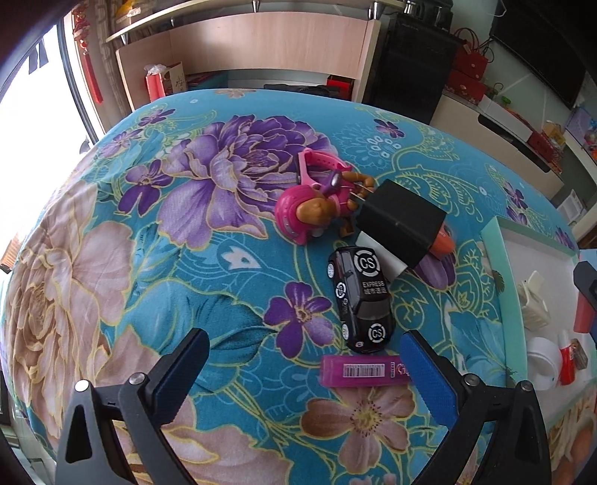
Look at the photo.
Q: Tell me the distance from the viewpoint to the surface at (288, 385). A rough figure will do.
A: 5 in
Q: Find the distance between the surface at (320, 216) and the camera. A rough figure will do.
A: 6 in
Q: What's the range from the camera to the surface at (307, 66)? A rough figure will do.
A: 37 in
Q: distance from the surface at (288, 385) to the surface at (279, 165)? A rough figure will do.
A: 8 in
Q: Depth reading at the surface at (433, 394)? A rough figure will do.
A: 3 in
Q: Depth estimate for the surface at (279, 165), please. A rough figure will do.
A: 8 in
